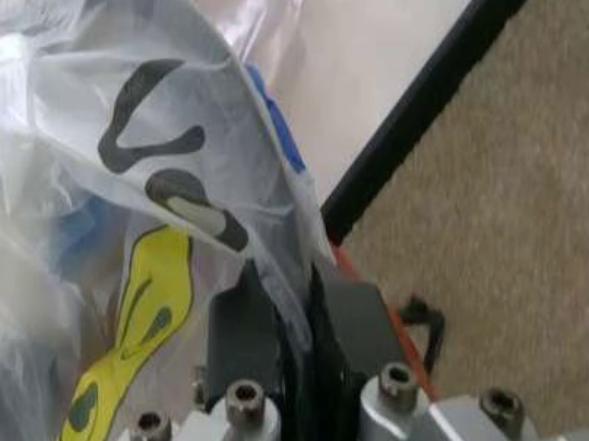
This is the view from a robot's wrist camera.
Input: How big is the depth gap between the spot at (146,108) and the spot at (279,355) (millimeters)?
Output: 21
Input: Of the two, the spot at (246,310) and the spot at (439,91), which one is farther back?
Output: spot at (439,91)
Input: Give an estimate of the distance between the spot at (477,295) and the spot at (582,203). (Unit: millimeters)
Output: 99
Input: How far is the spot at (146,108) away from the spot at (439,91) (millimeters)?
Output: 449
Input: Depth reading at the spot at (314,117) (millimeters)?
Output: 477
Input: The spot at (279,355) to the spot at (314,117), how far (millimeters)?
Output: 394
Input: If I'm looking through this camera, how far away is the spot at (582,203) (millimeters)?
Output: 425
